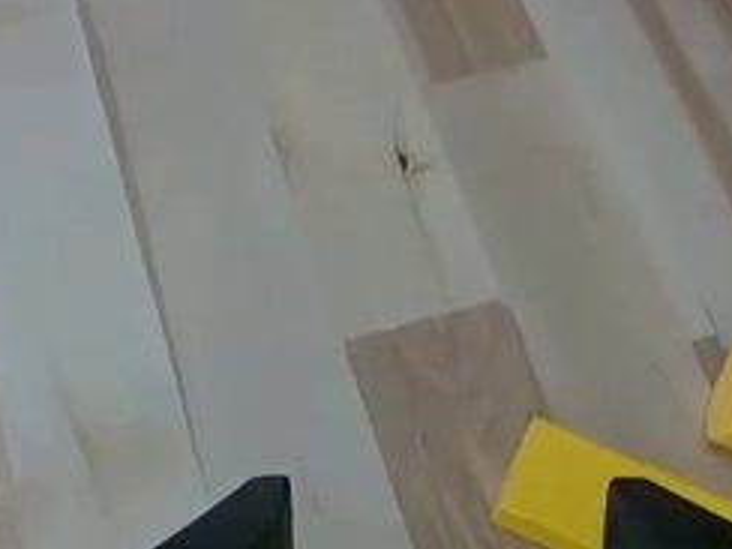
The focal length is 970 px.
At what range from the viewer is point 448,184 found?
278 millimetres

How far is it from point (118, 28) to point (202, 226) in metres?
0.073

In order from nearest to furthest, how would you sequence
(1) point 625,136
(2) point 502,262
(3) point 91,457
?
(3) point 91,457, (2) point 502,262, (1) point 625,136

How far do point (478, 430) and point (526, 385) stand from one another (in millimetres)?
18

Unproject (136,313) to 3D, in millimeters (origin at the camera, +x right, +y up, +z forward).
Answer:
(-59, -10, 251)

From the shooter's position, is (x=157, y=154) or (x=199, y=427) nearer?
(x=199, y=427)

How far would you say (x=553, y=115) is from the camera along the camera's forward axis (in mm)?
293

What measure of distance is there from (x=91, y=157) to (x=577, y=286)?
0.138m

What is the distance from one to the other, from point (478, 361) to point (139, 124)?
116 millimetres

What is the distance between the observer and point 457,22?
0.306 metres

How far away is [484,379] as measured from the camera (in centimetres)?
25.0

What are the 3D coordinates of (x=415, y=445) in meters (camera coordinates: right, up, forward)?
(0.012, -0.043, 0.240)

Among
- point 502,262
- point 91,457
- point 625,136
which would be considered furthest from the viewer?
point 625,136

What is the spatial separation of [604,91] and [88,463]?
18.4 cm

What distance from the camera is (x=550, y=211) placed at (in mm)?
276

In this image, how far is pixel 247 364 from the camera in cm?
24.7

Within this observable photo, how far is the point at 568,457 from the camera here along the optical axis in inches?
8.91

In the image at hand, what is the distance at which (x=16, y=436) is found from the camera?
233 millimetres

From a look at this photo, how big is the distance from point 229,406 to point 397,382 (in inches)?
1.69

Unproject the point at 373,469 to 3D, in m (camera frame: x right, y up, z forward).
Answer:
(0.002, -0.048, 0.237)

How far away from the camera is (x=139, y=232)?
0.262 m

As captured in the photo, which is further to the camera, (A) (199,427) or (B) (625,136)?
(B) (625,136)
